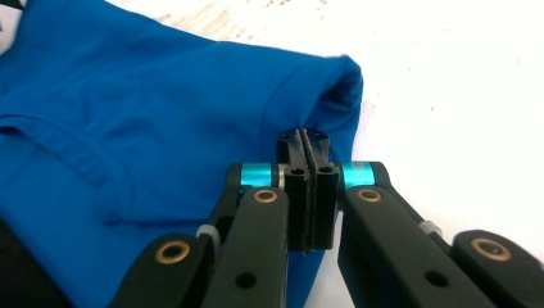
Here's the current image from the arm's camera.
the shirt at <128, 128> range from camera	17.4 cm.
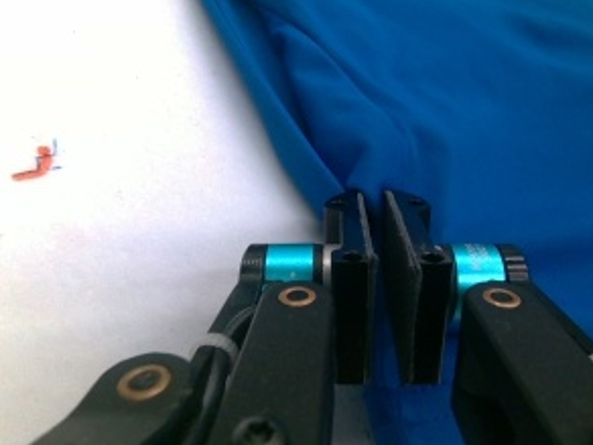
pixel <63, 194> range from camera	11.2 cm.
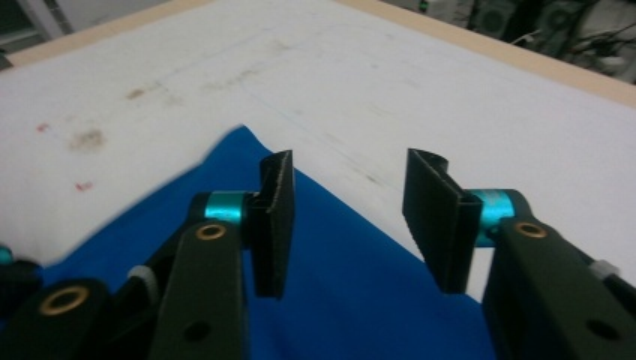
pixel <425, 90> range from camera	29.4 cm.
